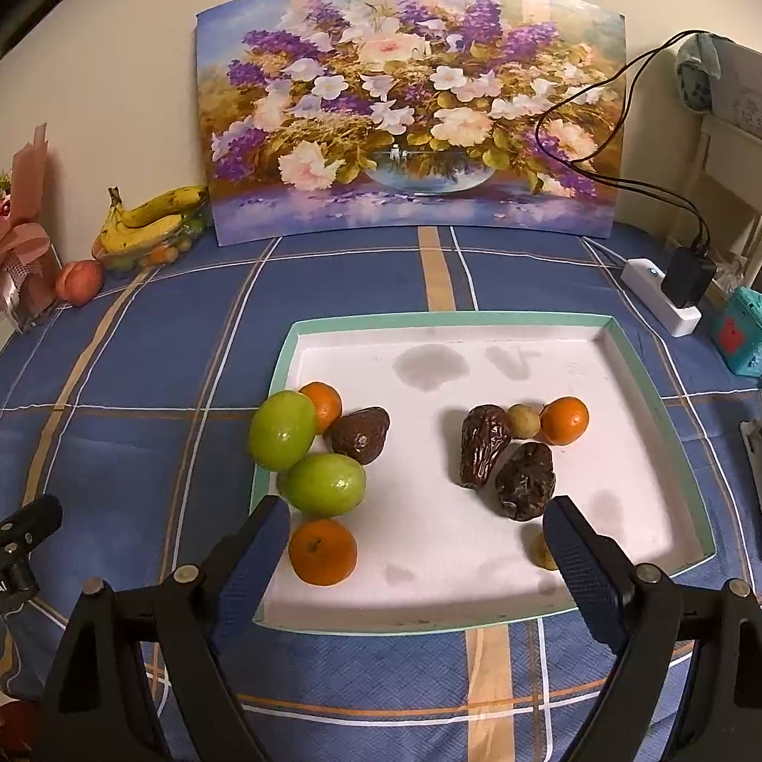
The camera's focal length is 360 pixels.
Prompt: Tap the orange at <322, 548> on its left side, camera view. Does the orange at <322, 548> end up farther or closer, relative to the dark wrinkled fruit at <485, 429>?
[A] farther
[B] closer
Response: [B]

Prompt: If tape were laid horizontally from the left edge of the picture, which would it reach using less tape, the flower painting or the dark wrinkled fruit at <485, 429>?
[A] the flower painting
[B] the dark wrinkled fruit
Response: [A]

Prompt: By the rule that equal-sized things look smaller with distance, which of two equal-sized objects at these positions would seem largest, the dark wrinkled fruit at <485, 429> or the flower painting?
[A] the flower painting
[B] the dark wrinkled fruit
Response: [B]

